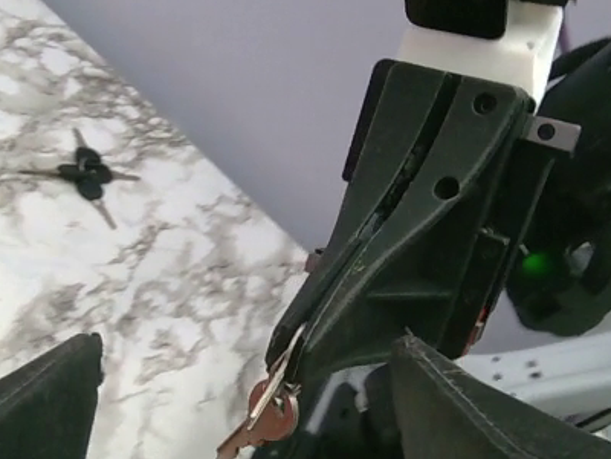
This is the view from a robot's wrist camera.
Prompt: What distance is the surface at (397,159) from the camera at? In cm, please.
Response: The depth is 21.4 cm.

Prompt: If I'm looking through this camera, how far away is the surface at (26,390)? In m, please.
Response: Looks like 0.105 m.

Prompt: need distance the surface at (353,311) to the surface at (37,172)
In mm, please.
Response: Straight line: 461 mm.

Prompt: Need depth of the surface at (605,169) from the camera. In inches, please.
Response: It's roughly 11.0 in from the lens.

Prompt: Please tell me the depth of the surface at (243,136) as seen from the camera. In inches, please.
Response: About 30.6 in.

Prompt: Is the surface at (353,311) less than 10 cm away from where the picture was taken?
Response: no

